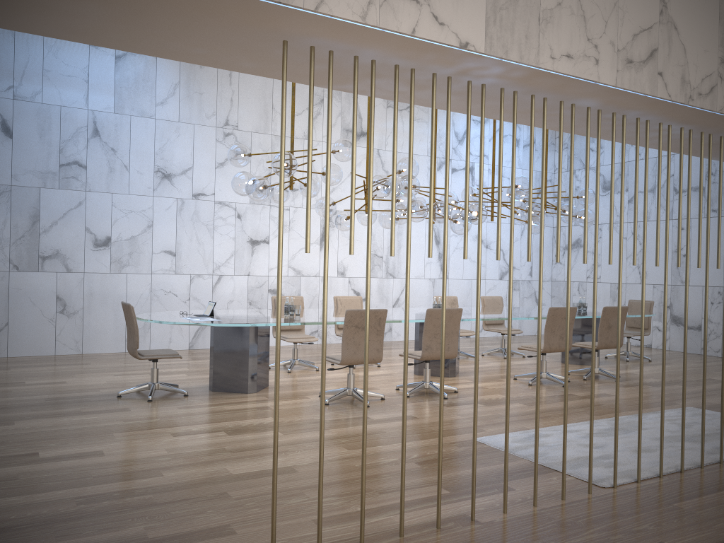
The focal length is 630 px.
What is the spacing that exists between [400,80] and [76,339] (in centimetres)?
779

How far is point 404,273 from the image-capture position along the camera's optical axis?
12.5 meters

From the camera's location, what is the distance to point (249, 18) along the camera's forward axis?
280cm

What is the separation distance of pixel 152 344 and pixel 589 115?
813cm

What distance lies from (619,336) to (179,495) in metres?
2.96

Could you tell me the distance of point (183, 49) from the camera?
3207 millimetres

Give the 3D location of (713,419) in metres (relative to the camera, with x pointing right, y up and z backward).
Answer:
(3.42, -1.44, -6.11)

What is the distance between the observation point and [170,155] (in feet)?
33.6

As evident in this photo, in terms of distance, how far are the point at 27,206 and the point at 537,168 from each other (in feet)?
34.0

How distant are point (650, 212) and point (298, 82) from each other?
1059cm

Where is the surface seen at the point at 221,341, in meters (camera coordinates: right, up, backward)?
(-1.56, -0.77, -6.97)

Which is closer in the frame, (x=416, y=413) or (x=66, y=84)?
(x=416, y=413)

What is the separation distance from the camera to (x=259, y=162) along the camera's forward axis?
1099cm

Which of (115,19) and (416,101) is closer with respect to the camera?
(115,19)

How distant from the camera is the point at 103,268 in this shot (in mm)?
9744

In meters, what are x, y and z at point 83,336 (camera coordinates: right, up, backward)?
(-4.27, -1.00, -9.62)

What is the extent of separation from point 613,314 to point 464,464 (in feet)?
15.3

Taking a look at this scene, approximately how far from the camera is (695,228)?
11.6 meters

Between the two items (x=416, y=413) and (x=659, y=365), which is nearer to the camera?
(x=416, y=413)

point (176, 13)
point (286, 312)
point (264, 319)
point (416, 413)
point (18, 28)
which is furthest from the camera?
point (286, 312)

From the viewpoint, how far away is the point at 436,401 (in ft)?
22.0

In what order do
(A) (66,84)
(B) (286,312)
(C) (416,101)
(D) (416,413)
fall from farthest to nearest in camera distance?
(A) (66,84) → (B) (286,312) → (D) (416,413) → (C) (416,101)

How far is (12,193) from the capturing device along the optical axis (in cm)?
912
